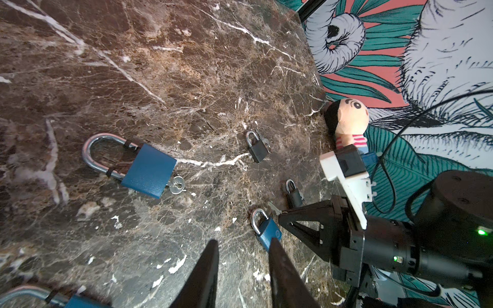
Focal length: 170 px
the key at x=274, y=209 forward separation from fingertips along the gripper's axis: 16.1cm.
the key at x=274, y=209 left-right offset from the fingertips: Right: 6.1cm.
